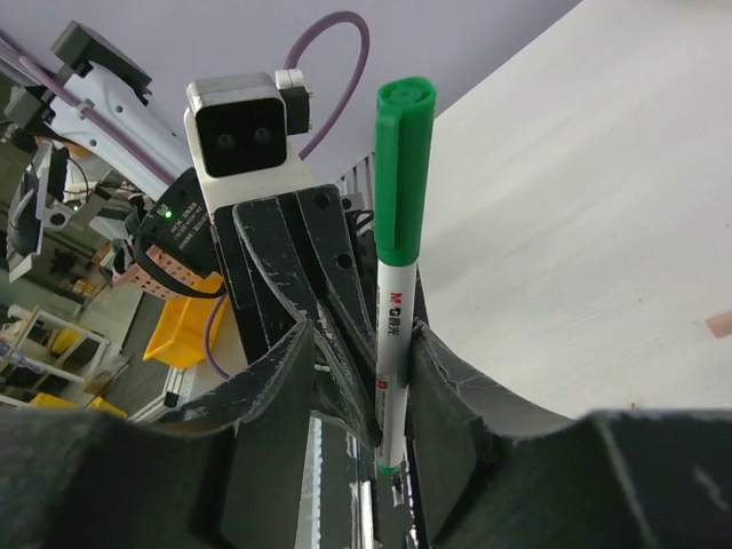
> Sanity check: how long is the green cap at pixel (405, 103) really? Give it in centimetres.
~4.1 cm
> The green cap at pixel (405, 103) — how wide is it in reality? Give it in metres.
~0.011 m
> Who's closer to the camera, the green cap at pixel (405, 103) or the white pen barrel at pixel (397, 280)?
The green cap
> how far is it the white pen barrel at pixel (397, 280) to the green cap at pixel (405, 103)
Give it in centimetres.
~4.2 cm
